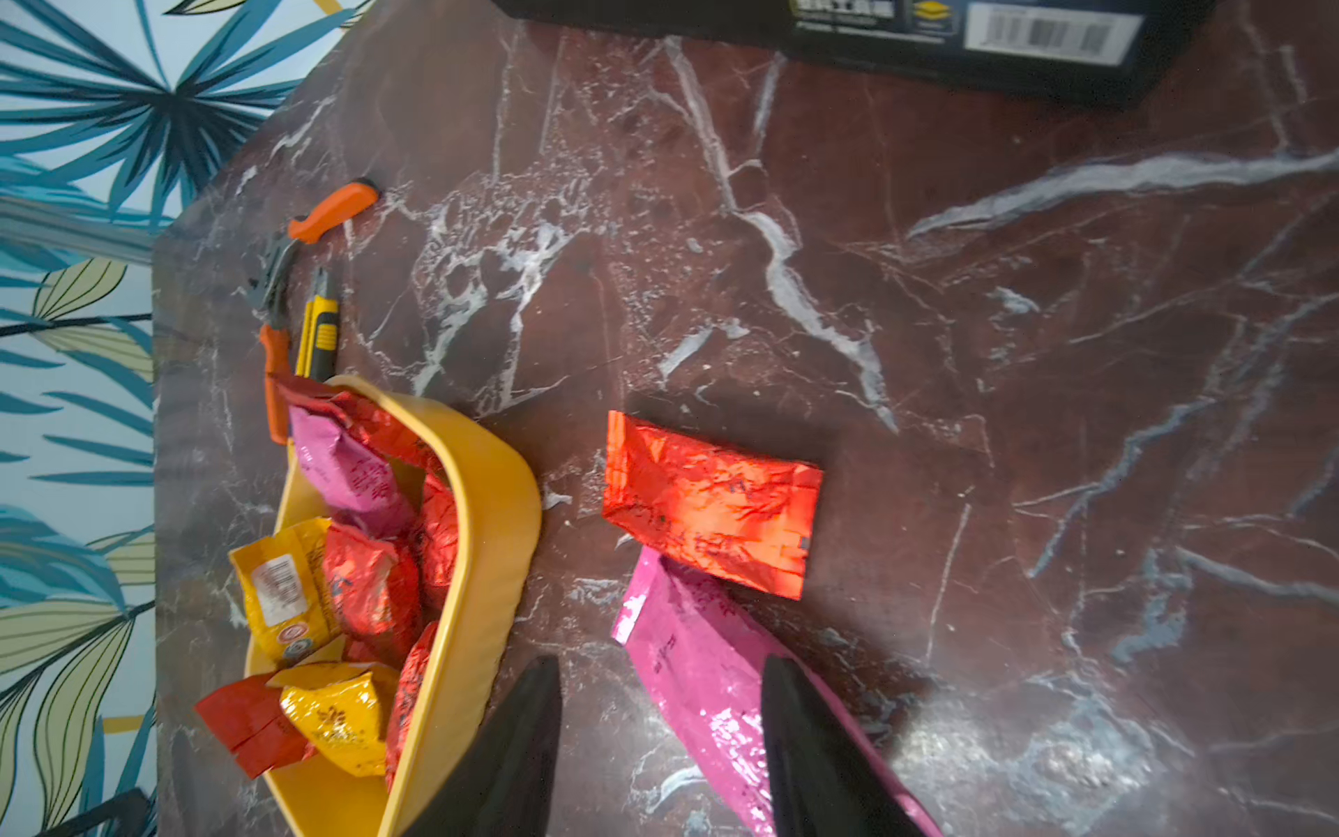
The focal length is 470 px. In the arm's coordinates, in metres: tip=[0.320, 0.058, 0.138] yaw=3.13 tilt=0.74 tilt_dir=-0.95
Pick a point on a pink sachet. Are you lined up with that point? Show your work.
Pink sachet: at (694, 681)
Where the gripper would land if lowered straight down: (791, 571)
Gap right in the picture ≈ -0.036 m
Gap up in the picture ≈ -0.040 m
Picture right, in the arm's axes = (cos(yaw), sin(yaw)) = (cos(3.13), sin(3.13)) = (-1.000, 0.012)
Picture up, in the arm's axes = (-sin(yaw), cos(yaw)) = (-0.012, -1.000)
Move = gap right * picture right + gap up * picture up = -0.036 * (-1.000, 0.012) + (-0.040) * (-0.012, -1.000) = (0.036, 0.040) m
Goal = tip + move = (0.320, 0.058) + (0.036, 0.040) = (0.356, 0.098) m
Distance to move = sqrt(0.036^2 + 0.040^2) = 0.054 m
Lined up (within 0.02 m)? 0.054 >= 0.02, so no
